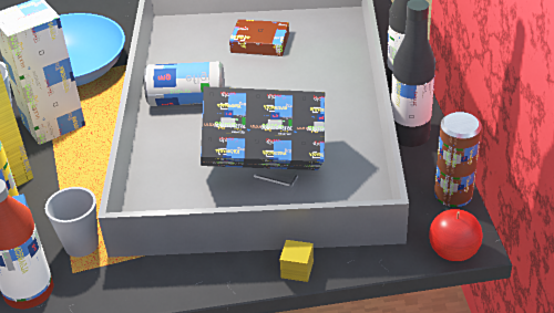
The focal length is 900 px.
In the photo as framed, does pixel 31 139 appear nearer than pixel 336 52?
Yes

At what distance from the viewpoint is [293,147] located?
1251 millimetres

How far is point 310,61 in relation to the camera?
1.522m

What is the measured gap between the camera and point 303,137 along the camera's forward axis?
1.255m

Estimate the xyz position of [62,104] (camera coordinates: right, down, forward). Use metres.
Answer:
(-0.327, -0.079, 1.377)

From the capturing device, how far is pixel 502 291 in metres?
1.671

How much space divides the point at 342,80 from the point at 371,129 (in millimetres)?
136

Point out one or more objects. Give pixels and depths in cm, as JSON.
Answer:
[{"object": "can", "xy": [457, 158], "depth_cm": 118.4}]

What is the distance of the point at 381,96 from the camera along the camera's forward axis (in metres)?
1.353

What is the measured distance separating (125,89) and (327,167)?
32.9 cm

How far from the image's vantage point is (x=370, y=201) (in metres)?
1.158

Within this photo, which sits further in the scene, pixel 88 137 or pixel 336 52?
pixel 336 52

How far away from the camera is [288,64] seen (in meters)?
1.517

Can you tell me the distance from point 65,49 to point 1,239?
36.5 cm

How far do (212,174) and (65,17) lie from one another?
0.464 m

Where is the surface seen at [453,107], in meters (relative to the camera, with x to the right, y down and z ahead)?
(0.362, -0.100, 1.834)

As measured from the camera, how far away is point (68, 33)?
1584mm
